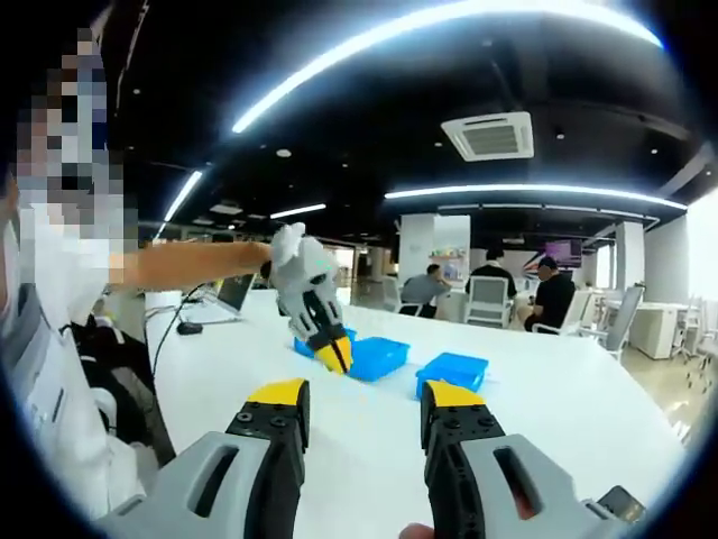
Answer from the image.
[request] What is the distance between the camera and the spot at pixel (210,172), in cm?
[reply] Close to 349.7 cm.
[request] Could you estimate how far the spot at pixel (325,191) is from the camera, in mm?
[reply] Maybe 4570 mm.
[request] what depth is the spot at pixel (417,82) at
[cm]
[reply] Close to 162.1 cm.
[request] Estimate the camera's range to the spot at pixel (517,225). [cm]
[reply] It's about 456.3 cm away.
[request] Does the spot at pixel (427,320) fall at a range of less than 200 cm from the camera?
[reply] Yes
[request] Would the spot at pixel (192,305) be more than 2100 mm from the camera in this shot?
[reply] No
